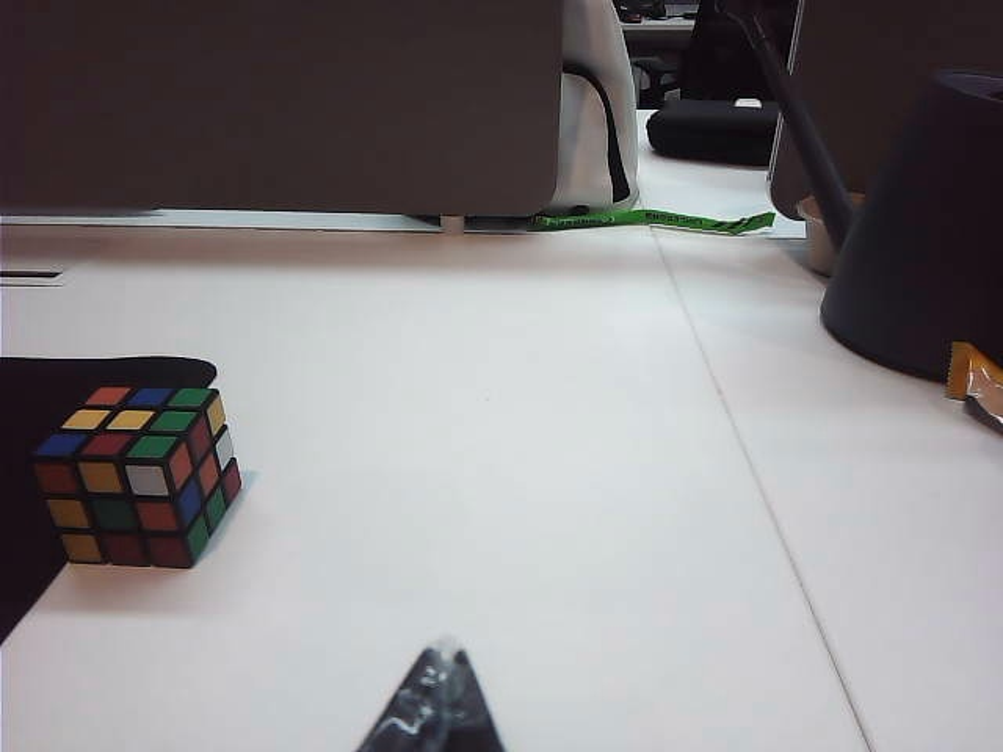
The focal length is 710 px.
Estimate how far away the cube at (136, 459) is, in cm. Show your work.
Physical size ≈ 7.7 cm
Edge pixels: (135, 565), (138, 389)
Size in pixels = sqrt((138 - 135)^2 + (565 - 389)^2) = 176 px
Distance = focal length * physical size / size in pixels = 710 * 7.7 / 176 = 31.1 cm
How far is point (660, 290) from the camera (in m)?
0.577
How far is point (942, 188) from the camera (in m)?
0.426
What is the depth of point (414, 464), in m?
0.375
